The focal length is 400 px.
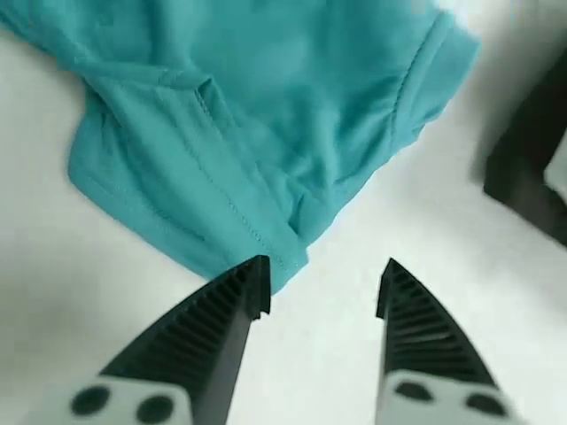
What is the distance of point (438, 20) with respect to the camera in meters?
0.20

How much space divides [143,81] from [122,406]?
0.17m

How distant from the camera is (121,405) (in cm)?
6.9

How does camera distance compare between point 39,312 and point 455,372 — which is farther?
point 39,312

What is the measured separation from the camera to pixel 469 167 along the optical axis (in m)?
0.23

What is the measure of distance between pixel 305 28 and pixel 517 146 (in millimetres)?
128

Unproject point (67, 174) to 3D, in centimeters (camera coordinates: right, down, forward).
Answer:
(-11.5, -2.0, 20.6)

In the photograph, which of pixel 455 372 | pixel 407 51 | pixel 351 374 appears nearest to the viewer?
pixel 455 372

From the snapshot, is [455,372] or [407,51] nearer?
[455,372]

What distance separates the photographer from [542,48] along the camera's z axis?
0.750 ft

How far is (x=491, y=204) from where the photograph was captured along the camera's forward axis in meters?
0.24

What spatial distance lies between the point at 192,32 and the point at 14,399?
21.6 centimetres

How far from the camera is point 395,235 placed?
0.759 ft

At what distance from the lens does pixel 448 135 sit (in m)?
0.23

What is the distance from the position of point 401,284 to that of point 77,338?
0.605ft

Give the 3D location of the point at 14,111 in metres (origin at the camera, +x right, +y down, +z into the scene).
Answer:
(-0.139, -0.051, 0.200)

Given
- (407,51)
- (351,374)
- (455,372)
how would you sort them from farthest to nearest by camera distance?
1. (351,374)
2. (407,51)
3. (455,372)

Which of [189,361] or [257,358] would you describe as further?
[257,358]

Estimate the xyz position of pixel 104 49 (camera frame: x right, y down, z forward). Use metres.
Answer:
(-0.093, -0.081, 0.199)

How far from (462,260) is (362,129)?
0.331ft

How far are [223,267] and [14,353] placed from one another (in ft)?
0.39

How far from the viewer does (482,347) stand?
246mm

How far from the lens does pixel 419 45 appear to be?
197 millimetres
